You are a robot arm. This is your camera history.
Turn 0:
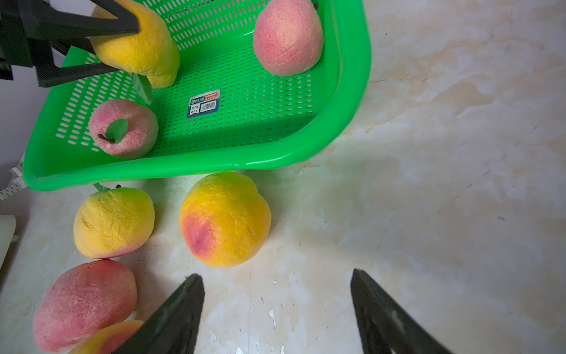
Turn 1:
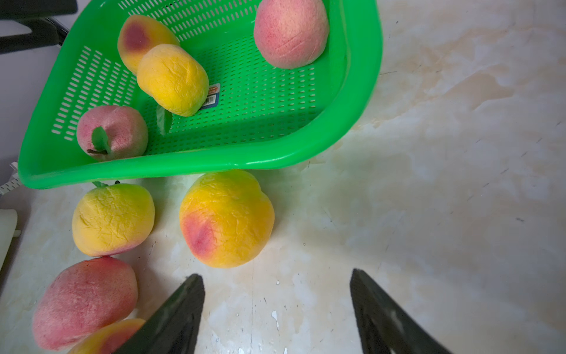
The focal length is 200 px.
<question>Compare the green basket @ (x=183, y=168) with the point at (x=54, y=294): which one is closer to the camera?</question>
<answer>the green basket @ (x=183, y=168)</answer>
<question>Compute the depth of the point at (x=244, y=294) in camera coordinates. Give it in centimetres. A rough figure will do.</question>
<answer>approx. 19 centimeters</answer>
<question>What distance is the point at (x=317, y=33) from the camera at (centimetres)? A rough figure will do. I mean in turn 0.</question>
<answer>approx. 20 centimeters</answer>
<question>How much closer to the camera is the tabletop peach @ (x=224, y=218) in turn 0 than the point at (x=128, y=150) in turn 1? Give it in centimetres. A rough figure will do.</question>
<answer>10 centimeters</answer>
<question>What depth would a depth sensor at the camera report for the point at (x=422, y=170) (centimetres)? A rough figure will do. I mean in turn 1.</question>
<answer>approx. 16 centimeters</answer>
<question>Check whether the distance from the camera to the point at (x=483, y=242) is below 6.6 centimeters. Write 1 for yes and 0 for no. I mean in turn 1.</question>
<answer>0</answer>
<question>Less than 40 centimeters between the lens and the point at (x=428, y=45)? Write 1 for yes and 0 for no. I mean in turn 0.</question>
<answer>1</answer>
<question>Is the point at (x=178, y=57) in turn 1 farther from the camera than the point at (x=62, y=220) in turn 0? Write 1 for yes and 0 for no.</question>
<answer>0</answer>
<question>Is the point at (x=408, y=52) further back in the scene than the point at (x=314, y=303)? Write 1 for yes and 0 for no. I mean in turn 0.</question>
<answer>1</answer>
